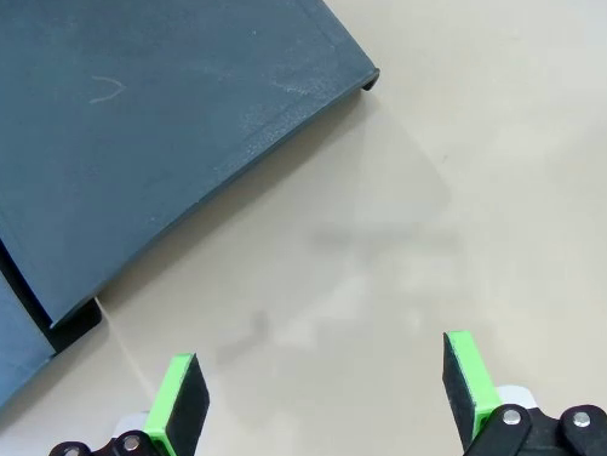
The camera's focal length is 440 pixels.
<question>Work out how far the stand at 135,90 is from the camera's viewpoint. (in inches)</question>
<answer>I'd estimate 7.7 inches.</answer>
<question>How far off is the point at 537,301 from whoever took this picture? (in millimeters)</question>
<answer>220 millimeters, roughly.</answer>
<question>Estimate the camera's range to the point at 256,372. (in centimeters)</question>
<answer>24.7 centimeters.</answer>
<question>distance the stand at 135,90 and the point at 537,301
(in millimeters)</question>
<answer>It comes to 239 millimeters.</answer>
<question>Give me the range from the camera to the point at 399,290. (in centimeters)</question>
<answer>Depth: 23.6 centimeters.</answer>
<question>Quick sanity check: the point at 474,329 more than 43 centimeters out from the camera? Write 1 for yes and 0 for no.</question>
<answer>0</answer>
